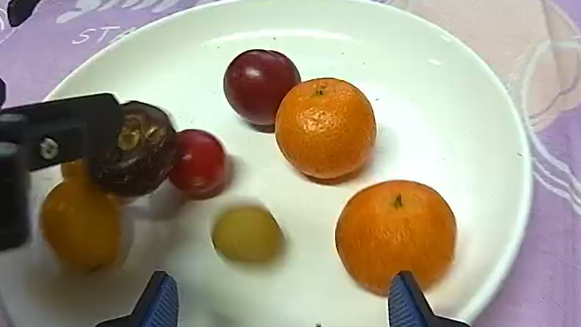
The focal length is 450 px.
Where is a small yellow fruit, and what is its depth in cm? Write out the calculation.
Pixel: (246, 235)
Edges: (211, 235), (284, 235)
Size in the image = 284 - 211 = 73 px
Actual size ≈ 2.9 cm
Depth = focal length * actual size / size in the image = 450 * 2.9 / 73 = 17.9 cm
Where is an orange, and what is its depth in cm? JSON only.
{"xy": [395, 235], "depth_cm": 14.7}
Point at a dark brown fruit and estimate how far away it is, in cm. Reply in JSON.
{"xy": [134, 150], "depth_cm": 17.3}
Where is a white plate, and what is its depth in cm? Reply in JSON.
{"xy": [430, 47], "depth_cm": 23.1}
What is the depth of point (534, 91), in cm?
21.8
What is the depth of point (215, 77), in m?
0.269
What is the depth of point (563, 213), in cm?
17.2
